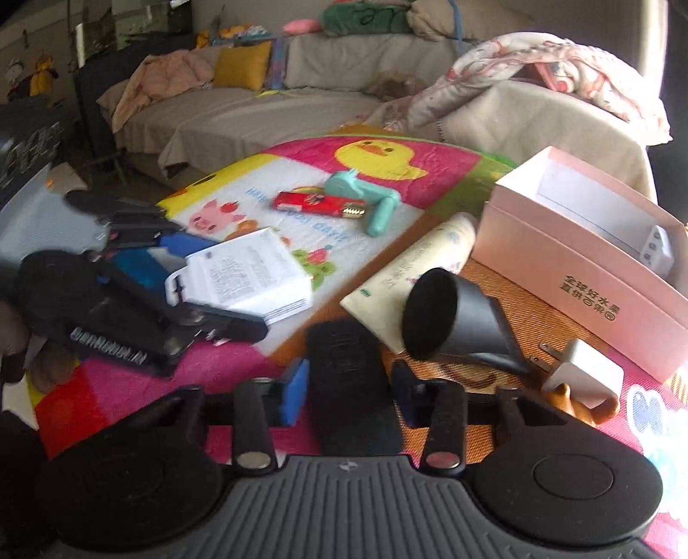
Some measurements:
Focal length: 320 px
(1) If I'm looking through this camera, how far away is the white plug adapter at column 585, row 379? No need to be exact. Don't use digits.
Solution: Five inches
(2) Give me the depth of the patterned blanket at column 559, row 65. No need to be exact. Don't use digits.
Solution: Twelve inches
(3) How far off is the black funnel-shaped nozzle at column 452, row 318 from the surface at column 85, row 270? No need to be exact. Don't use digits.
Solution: Seven inches
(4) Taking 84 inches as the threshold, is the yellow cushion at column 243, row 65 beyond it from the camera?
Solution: No
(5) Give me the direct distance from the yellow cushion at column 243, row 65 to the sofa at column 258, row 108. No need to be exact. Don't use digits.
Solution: Twenty-seven inches
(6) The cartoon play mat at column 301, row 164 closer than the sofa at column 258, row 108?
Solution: Yes
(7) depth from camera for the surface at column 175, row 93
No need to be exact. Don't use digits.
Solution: Fifty-four inches
